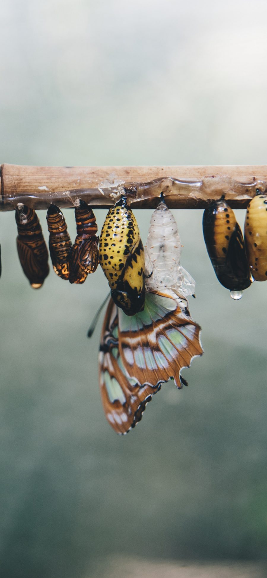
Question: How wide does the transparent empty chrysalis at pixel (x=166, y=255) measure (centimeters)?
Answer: 1.0

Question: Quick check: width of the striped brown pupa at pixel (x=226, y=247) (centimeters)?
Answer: 1.0

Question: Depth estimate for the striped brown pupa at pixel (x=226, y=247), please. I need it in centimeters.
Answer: 15.9

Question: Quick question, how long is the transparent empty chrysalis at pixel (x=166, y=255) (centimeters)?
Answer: 2.4

